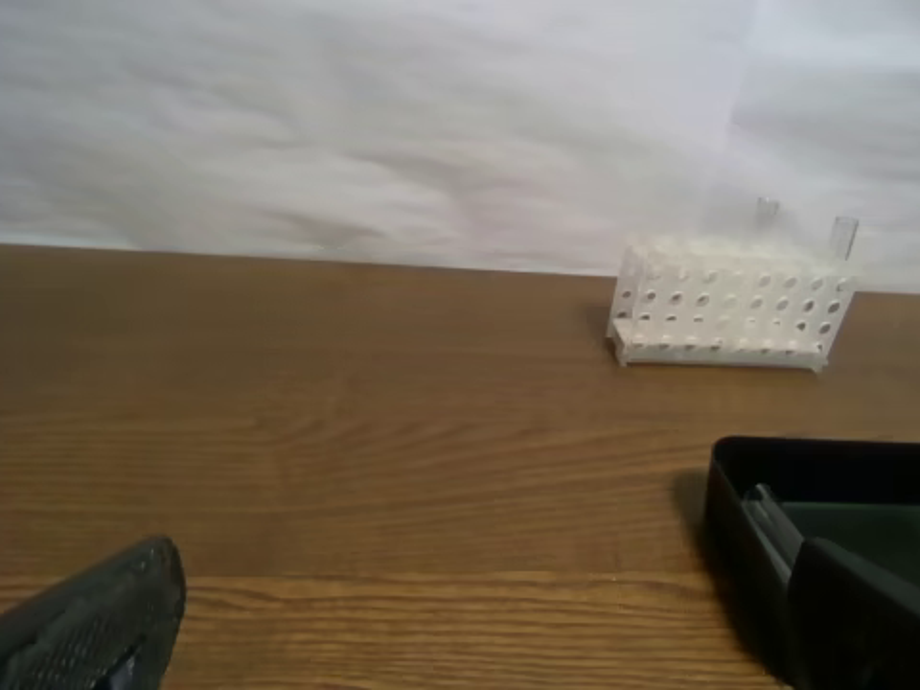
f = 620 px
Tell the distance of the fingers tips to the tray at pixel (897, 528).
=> 37 centimetres
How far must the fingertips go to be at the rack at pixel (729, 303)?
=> 44 centimetres
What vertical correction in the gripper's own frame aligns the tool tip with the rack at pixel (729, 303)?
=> 11 centimetres down
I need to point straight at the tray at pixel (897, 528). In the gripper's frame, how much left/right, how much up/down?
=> 24 centimetres to the right, 18 centimetres down
